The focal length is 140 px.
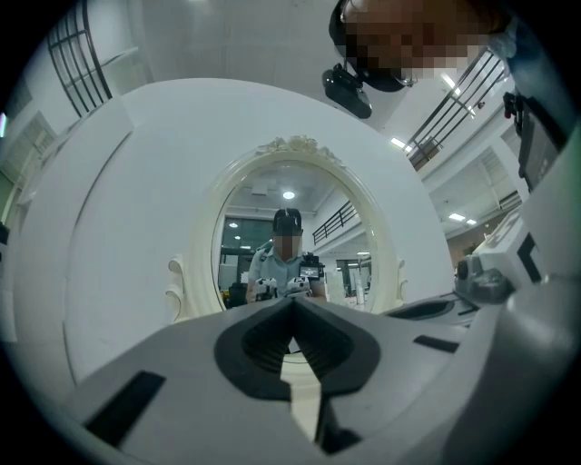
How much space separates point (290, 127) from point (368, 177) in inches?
14.46

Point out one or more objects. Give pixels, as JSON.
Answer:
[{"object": "mirror", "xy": [291, 244]}]

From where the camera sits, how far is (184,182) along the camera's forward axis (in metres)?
0.326

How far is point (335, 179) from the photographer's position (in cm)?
43.2

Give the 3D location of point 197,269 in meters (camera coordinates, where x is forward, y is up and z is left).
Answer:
(0.239, -0.079, 0.189)

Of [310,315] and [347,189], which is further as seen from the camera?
[347,189]

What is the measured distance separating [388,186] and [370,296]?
1.443 ft

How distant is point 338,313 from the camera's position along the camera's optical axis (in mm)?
76

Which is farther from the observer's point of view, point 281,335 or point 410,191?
point 410,191

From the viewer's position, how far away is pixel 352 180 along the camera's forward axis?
42.4 centimetres

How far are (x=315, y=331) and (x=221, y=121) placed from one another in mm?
700

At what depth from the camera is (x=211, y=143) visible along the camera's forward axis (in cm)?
38.8

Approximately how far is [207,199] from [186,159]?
0.702 feet

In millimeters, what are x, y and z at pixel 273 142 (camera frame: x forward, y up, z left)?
(384, 278, 55)

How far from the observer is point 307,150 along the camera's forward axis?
41.3cm

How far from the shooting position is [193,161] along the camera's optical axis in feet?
1.160

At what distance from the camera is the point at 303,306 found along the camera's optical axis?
93mm

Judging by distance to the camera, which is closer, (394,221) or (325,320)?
(325,320)
